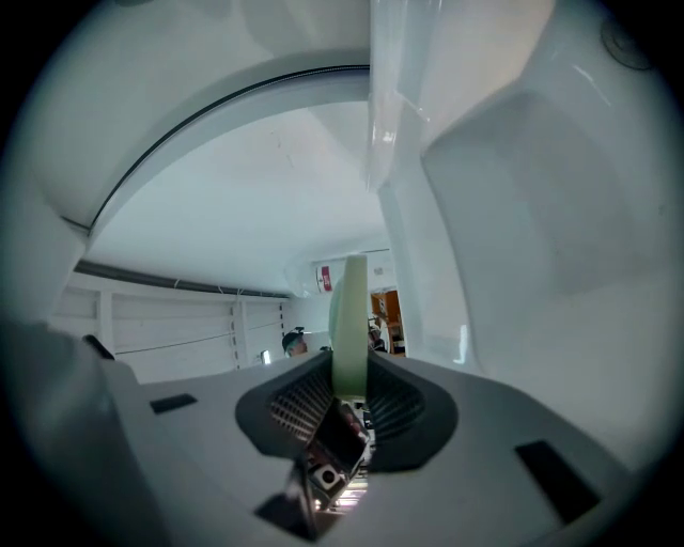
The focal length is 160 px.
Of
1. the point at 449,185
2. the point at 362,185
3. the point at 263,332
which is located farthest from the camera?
the point at 263,332

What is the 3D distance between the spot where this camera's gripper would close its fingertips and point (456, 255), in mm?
193

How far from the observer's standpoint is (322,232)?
799 mm

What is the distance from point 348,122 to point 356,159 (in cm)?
10.9

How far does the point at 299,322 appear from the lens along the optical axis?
4.114 meters

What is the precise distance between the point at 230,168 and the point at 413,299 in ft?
1.816

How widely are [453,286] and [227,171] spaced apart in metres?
0.561

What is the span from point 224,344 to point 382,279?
2616 millimetres

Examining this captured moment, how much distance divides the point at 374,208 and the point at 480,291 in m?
0.550

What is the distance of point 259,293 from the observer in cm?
307.2

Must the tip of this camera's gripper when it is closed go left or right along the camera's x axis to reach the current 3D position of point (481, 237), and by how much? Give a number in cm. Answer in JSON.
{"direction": "right", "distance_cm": 17.3}

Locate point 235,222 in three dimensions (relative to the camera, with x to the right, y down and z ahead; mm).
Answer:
(-462, -206, 568)

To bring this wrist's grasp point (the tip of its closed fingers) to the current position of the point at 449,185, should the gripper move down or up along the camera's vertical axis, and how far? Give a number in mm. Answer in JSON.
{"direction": "up", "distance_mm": 182}

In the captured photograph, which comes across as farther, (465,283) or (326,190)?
(326,190)

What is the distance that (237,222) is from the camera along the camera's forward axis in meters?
0.574

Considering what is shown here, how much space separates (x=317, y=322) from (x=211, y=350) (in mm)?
2580

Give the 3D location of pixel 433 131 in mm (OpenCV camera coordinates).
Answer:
(135, -224, 189)

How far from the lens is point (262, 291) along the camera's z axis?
3.151 m

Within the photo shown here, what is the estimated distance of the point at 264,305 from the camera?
3470 millimetres

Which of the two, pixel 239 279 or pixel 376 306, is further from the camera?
pixel 376 306

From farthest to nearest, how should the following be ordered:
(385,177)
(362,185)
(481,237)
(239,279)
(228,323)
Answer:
1. (228,323)
2. (239,279)
3. (362,185)
4. (385,177)
5. (481,237)

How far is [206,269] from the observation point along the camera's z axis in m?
1.124

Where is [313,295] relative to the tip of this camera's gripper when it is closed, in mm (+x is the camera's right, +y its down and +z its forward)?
(-278, 133, 1199)

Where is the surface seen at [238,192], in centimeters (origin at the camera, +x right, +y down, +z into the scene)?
(-33.7, -24.7, 41.2)

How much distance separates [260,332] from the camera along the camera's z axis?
308.2 cm

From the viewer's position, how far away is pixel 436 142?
19.6cm

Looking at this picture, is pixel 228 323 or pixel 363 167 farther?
pixel 228 323
